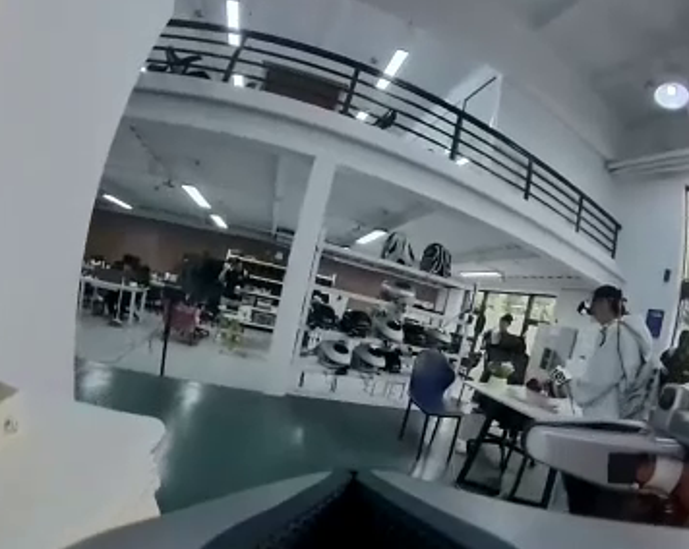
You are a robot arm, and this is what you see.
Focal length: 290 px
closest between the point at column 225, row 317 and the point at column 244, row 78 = point at column 244, row 78
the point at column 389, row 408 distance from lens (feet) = 9.6
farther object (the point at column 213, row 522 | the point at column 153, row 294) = point at column 153, row 294
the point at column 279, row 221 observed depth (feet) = 15.6
